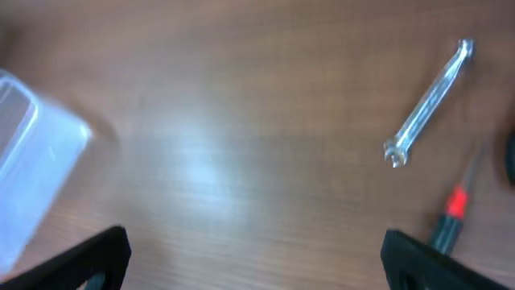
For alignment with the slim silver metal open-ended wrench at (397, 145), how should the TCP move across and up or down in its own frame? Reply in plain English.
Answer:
Go 14.2 centimeters to the right and 3.8 centimeters down.
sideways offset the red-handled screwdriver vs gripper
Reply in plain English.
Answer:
Should be 16.0 centimeters to the right.
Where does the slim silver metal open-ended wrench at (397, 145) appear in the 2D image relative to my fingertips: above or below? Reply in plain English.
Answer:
The slim silver metal open-ended wrench at (397, 145) appears above the fingertips in the 2D image.
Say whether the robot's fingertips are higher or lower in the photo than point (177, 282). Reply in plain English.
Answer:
The robot's fingertips are higher in the photo.
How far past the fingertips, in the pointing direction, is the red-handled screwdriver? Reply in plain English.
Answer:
9.6 centimeters or so.
